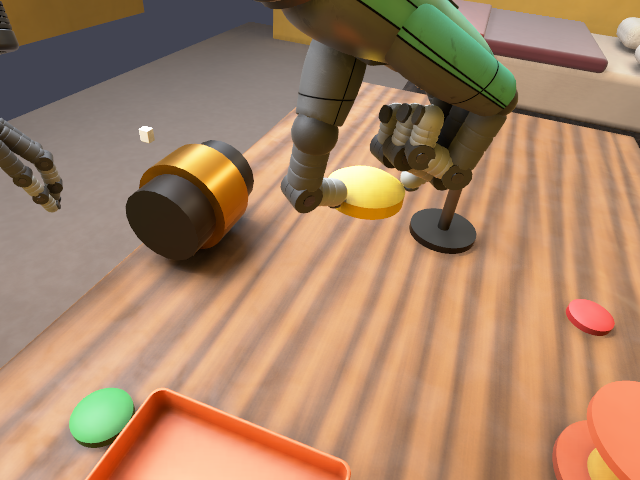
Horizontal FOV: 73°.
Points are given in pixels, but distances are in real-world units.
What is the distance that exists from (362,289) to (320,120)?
1.085ft

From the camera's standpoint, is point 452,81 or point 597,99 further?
point 597,99

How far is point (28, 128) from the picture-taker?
94.39 inches

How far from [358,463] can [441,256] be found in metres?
0.29

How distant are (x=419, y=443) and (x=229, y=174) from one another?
0.33 m

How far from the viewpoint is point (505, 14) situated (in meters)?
3.09

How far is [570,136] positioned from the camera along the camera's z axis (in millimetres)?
902

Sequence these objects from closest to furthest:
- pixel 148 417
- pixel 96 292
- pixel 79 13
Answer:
pixel 148 417
pixel 96 292
pixel 79 13

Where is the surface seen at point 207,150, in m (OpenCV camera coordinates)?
(-0.128, -0.102, 0.492)

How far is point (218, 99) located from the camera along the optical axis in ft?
9.63

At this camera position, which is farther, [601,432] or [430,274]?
[430,274]

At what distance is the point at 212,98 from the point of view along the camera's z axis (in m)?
2.94

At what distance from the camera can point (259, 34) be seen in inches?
169.11

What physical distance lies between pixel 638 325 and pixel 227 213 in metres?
0.48

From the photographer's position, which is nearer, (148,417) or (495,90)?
(495,90)

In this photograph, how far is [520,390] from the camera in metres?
0.41

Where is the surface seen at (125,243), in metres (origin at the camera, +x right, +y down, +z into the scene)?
(-0.777, 0.014, 1.724)

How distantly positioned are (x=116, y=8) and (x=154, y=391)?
4.94m

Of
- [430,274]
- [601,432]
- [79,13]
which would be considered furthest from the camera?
[79,13]

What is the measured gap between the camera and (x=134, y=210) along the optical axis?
46.4cm

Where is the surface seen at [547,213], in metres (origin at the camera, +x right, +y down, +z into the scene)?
(0.349, -0.041, 0.662)

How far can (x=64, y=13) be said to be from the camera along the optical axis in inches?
147.09

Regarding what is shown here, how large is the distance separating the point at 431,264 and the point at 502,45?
2381mm
